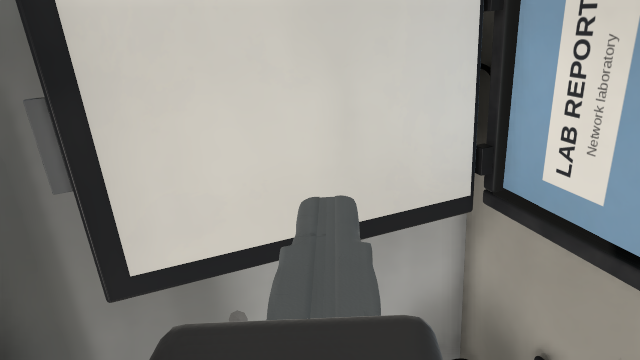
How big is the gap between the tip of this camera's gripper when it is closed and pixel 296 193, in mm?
210

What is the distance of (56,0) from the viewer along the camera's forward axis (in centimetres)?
27.5

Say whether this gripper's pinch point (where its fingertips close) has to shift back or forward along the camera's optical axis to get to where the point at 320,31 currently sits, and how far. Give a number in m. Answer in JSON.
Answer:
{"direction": "forward", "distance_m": 0.172}

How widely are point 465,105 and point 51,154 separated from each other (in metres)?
0.349

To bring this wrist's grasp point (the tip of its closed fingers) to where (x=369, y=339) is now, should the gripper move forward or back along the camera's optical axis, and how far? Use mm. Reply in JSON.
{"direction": "back", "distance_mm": 123}

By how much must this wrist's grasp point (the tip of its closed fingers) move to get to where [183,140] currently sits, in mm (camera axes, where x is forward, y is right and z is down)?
(161, -108, -44)

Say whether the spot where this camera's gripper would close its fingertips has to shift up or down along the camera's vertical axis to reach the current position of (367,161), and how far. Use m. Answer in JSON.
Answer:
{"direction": "up", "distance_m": 0.031}

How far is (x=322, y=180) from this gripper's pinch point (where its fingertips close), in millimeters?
214

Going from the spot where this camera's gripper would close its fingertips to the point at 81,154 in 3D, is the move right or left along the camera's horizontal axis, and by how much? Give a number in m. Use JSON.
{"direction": "left", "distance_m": 0.175}

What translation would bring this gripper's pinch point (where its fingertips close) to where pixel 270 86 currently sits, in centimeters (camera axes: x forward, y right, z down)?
(17.1, -4.3, -8.8)

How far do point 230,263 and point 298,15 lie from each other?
0.701 feet

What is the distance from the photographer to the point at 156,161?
0.328 metres

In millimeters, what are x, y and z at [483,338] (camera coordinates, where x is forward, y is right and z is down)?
(611, 232, 225)

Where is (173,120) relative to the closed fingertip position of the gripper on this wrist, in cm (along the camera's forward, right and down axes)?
(15.4, -11.3, -5.9)

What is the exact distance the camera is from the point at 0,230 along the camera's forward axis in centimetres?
41.9

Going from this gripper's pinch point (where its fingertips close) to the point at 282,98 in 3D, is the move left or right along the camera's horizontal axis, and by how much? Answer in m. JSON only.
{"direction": "left", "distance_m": 0.034}

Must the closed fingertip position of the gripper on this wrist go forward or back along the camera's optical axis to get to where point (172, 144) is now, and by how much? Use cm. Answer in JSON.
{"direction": "forward", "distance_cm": 16.0}

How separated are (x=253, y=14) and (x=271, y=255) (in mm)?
203

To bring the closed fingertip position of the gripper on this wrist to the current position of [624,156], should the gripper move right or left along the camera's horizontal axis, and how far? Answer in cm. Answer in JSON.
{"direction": "right", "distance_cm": 21.1}

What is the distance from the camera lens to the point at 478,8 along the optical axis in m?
0.381
